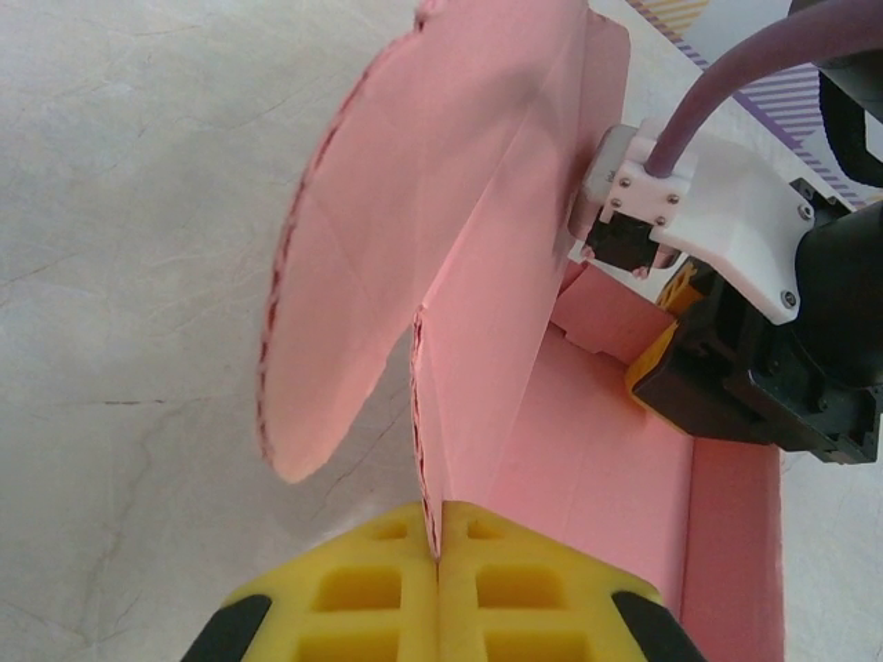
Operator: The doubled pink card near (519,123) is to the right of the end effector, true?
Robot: Yep
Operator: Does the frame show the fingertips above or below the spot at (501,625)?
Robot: Above
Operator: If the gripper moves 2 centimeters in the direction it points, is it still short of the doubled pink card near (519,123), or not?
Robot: Yep
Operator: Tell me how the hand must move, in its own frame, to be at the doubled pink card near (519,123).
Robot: 1.8 centimeters right, 6.2 centimeters up and 5.6 centimeters forward
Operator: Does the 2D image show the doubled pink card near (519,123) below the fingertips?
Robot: Nope
